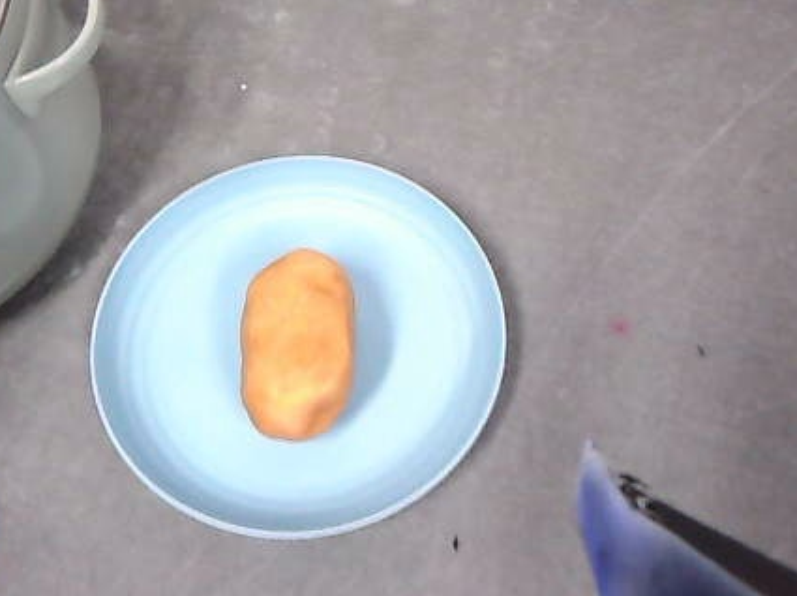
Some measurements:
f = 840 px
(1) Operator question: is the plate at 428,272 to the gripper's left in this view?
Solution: No
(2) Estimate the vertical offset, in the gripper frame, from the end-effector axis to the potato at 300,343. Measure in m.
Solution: The gripper should go 0.07 m down.
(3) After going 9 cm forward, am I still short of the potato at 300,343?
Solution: Yes
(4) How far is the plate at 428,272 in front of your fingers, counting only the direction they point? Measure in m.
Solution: 0.29 m from the fingertips.
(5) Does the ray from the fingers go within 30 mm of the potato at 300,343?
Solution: No
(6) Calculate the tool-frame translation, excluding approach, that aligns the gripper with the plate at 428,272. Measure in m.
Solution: It's 0.07 m right and 0.06 m down.
